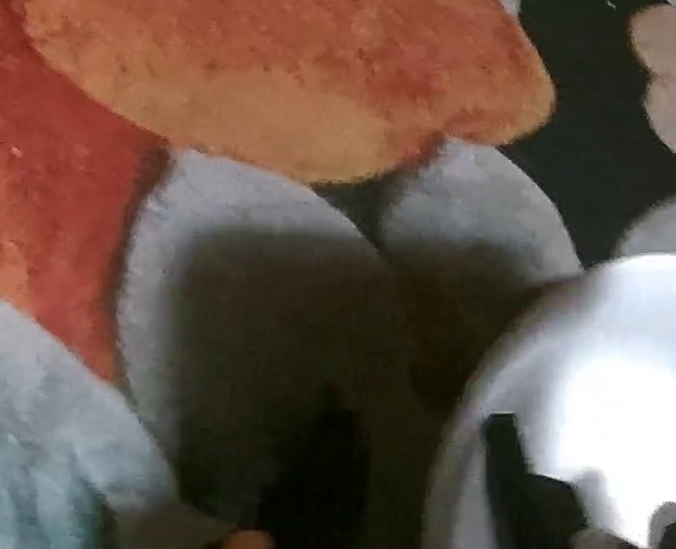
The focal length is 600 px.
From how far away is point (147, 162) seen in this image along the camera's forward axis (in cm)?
13.5

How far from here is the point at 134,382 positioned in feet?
0.406

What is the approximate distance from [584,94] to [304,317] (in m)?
0.111

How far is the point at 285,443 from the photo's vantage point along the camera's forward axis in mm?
128

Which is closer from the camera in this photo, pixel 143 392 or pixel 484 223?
pixel 143 392

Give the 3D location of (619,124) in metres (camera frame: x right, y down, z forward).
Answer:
(0.087, -0.048, 0.171)

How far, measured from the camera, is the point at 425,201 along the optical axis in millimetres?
149

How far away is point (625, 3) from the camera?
187 millimetres

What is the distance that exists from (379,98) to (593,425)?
0.324 feet

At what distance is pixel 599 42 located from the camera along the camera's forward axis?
0.584ft

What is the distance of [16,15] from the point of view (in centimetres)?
13.5

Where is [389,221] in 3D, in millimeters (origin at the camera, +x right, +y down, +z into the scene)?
(12, -13, 145)

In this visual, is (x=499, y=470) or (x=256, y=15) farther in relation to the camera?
(x=256, y=15)

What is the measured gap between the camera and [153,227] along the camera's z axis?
0.132m

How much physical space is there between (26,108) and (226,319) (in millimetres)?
73

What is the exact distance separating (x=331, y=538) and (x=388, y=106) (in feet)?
0.354

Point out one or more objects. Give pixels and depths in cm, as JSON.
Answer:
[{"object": "floral rug", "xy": [142, 18], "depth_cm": 14.3}]

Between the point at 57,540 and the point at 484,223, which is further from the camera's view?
the point at 484,223
